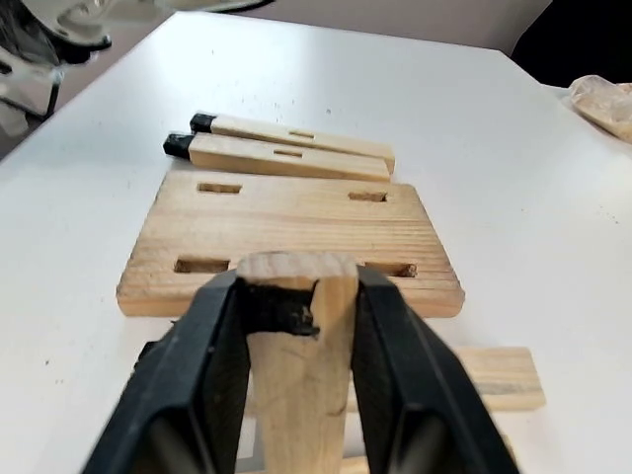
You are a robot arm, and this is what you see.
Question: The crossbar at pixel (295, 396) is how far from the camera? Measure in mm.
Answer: Close to 93 millimetres.

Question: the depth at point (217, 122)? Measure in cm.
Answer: 34.0 centimetres, roughly.

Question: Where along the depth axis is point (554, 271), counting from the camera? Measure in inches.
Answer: The depth is 10.5 inches.

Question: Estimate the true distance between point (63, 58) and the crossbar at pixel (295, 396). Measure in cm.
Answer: I get 32.4 centimetres.

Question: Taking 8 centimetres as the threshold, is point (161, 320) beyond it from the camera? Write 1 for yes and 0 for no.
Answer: 1

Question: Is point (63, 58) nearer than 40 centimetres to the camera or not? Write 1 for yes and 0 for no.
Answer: 1

